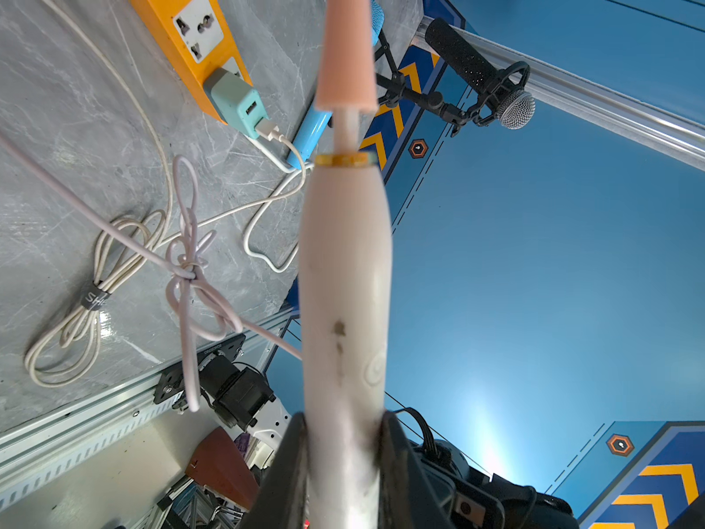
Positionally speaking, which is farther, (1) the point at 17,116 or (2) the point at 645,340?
(2) the point at 645,340

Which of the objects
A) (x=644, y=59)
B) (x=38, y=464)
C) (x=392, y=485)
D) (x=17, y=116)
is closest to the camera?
(x=392, y=485)

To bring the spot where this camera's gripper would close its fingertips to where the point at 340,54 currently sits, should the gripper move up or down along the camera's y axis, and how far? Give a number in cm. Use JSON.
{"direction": "up", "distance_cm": 8.9}

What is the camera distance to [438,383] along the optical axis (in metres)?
0.749

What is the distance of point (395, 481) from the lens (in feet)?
0.231

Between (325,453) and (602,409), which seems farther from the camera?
(602,409)

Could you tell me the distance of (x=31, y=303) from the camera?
255 millimetres

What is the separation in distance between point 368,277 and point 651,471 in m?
0.906

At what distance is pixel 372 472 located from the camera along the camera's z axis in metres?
0.080

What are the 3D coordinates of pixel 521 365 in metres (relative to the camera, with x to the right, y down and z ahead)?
(0.385, 0.215, 0.685)

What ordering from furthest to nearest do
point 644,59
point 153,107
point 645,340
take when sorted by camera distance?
point 645,340 > point 644,59 > point 153,107

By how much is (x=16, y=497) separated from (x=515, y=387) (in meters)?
0.850

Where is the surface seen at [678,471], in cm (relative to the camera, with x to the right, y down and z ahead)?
(64.3, 38.3, 60.6)

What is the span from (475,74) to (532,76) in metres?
0.242

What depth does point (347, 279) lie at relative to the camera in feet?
0.212

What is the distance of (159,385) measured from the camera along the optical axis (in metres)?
0.481

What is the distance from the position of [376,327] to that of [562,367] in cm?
76.9

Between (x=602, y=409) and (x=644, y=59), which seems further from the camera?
(x=602, y=409)

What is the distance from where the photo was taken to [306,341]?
0.073 m

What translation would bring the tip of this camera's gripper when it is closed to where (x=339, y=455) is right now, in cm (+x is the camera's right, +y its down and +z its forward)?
(-0.1, -0.4, -2.0)

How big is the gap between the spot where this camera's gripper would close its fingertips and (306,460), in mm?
18

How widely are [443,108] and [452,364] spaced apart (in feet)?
1.780

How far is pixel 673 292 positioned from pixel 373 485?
2.631 feet

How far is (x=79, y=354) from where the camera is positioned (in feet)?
1.063

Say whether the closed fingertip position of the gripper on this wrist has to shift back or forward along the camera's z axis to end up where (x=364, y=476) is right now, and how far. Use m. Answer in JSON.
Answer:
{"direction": "back", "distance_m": 0.017}

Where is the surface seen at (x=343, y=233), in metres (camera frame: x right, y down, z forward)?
(-0.002, -0.006, 0.063)

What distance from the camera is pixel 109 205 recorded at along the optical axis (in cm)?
26.8
